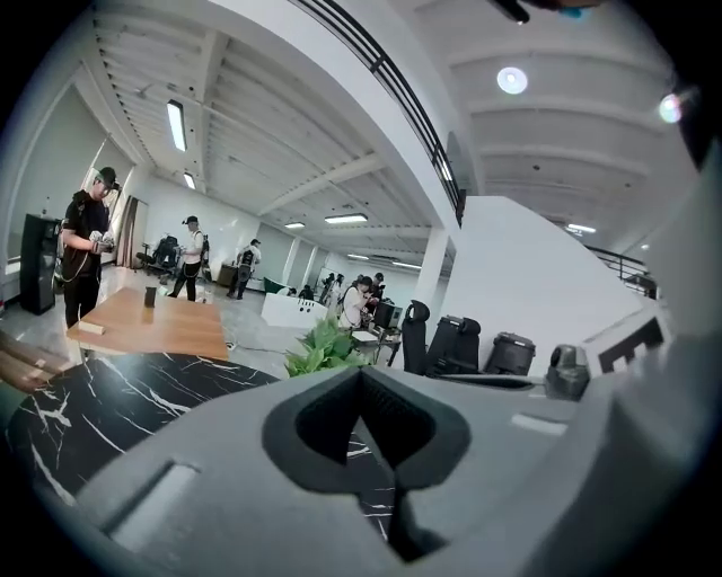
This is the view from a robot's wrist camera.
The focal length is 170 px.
Distance of the point at (x=417, y=176) from the lens in centimetres?
Answer: 163
Depth reading at the point at (x=244, y=166) in centimetres?
Answer: 248
Between the point at (x=284, y=307) and the point at (x=470, y=257), which is further from where the shot was taken?
Answer: point at (x=284, y=307)
Compute the depth of the point at (x=487, y=248) in camera coordinates. (in centimetres)
Answer: 287
How far does the point at (x=470, y=257) sit from the point at (x=244, y=166) in centimetres?
Answer: 479
